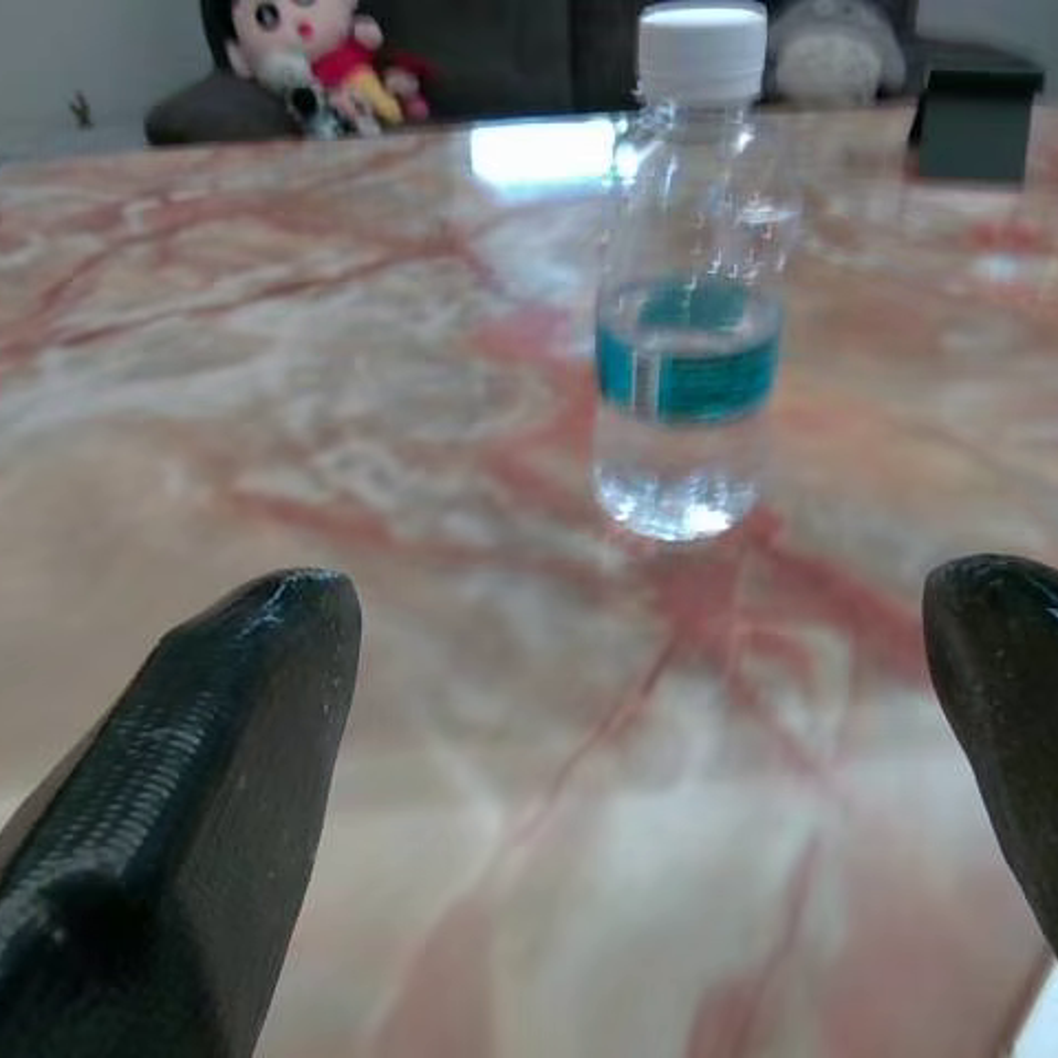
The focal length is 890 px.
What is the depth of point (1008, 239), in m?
0.482
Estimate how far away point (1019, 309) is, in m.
0.407
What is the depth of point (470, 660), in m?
0.231
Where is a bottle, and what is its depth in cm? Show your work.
Pixel: (706, 214)
Endpoints: (607, 259), (780, 281)
Span in the image = sqrt((780 - 607)**2 + (281 - 259)**2) = 174 px
Physical span ~ 4.6 cm
Depth = focal length * physical span / span in the image = 890 * 4.6 / 174 = 23.5 cm
